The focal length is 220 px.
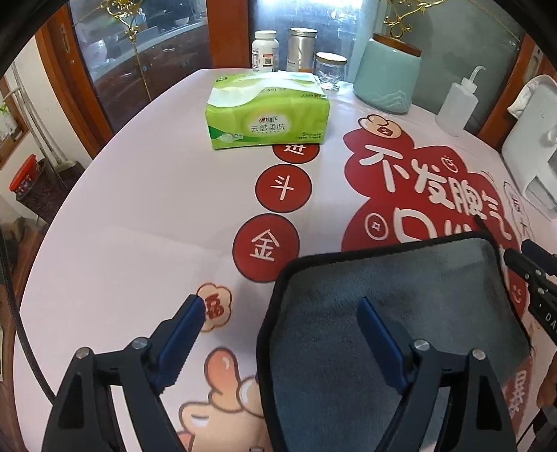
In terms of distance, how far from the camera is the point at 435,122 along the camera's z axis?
13.44 inches

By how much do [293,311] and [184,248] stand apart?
108 mm

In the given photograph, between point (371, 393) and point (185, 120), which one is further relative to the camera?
point (185, 120)

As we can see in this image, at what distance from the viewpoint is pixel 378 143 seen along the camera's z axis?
0.273 meters

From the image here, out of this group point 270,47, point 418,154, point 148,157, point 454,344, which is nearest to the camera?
point 454,344

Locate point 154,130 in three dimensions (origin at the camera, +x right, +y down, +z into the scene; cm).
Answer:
(-18.7, -15.0, 28.2)

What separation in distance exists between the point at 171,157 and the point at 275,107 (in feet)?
0.459

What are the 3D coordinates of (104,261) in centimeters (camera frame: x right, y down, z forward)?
(-17.6, 3.2, 17.4)

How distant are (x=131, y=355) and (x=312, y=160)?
0.787 feet

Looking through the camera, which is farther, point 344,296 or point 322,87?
point 322,87

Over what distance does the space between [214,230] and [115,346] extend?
0.143 metres

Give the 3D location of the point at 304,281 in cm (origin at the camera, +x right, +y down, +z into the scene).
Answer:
(1.9, 4.1, 16.2)

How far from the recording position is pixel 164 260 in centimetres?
17.8

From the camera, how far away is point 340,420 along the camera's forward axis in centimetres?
10.8

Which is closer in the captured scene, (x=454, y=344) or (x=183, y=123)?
(x=454, y=344)

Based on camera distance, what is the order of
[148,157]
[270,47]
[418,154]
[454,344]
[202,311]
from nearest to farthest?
1. [202,311]
2. [454,344]
3. [148,157]
4. [418,154]
5. [270,47]

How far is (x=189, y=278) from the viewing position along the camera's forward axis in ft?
0.562

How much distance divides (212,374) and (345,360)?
98 millimetres

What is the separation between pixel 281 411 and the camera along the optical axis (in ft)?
0.371

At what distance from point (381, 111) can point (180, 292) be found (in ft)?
1.312

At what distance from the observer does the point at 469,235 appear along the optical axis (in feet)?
0.622

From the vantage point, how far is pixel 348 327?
145 mm

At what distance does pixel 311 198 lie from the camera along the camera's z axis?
216 millimetres
